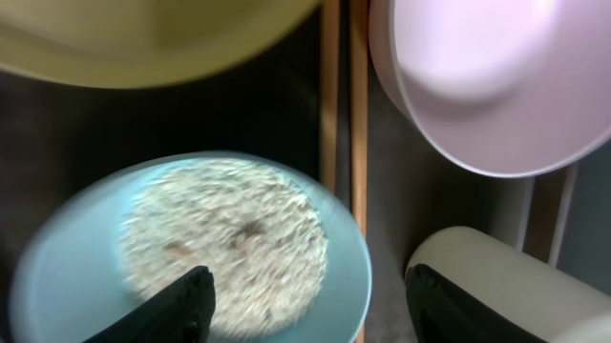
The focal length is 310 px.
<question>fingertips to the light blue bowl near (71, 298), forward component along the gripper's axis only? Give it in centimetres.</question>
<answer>1.7 cm</answer>
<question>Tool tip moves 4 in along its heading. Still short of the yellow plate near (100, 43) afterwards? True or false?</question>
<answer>false</answer>
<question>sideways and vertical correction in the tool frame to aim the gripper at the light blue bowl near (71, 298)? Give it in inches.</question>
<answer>left 3.7 in and down 1.1 in</answer>
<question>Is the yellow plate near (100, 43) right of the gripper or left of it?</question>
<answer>left</answer>
